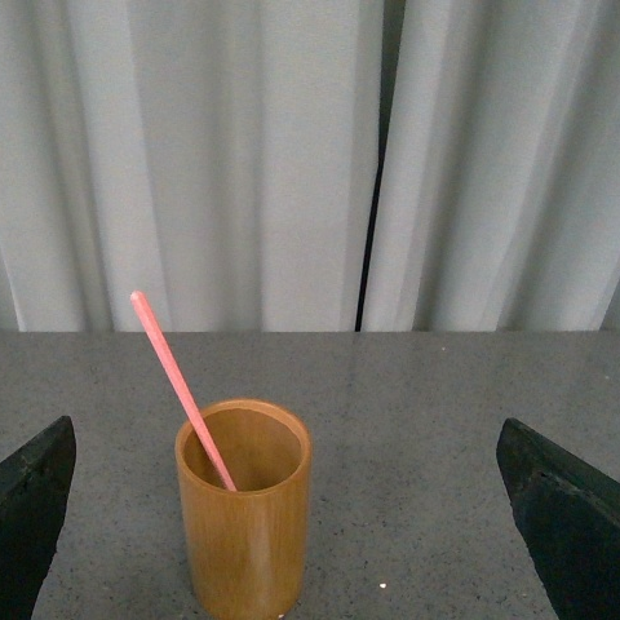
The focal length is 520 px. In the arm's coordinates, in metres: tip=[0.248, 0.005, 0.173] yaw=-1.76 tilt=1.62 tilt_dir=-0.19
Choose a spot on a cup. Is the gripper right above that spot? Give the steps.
Cup: at (243, 532)
Where the gripper would land: below the picture
Gap right in the picture ≈ -0.008 m
Gap up in the picture ≈ 0.124 m
Picture right, in the arm's axes = (cos(yaw), sin(yaw)) = (cos(-1.76), sin(-1.76)) = (-0.188, -0.982)
Picture up, in the arm's axes = (-sin(yaw), cos(yaw)) = (0.982, -0.188)
Move = gap right · picture right + gap up · picture up = -0.008 · (-0.188, -0.982) + 0.124 · (0.982, -0.188) = (0.123, -0.015) m
Target = tip + move = (0.248, 0.005) + (0.123, -0.015) = (0.371, -0.010) m
Length of the move = √(0.123² + (-0.015)²) = 0.124 m
Lined up (within 0.02 m)? 0.124 ≥ 0.02, so no
